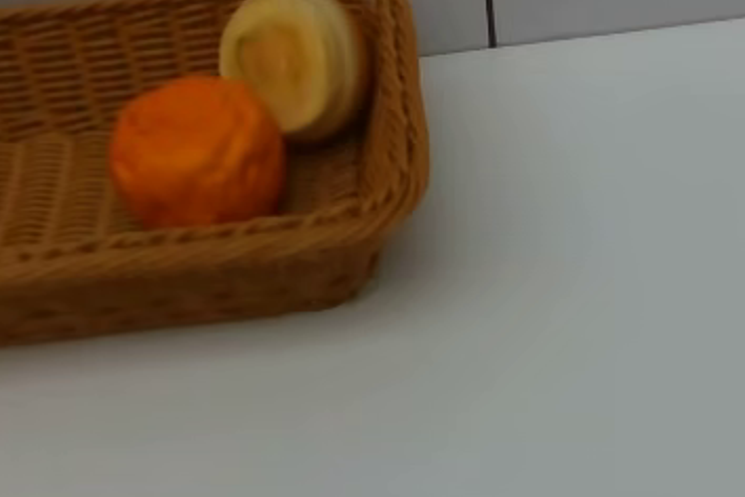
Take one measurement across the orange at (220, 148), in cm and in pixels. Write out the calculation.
Real size: about 7.3 cm
Endpoints: (109, 158), (283, 143)
Size in the image = sqrt((283 - 109)^2 + (158 - 143)^2) = 175 px
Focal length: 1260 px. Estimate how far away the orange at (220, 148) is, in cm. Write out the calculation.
Depth = focal length * real size / size in the image = 1260 * 7.3 / 175 = 52.6 cm
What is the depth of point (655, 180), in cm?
59.6
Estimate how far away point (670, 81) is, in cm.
65.2
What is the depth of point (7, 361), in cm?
54.3
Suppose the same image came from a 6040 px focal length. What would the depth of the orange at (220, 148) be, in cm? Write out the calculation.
Depth = focal length * real size / size in the image = 6040 * 7.3 / 175 = 252.0 cm
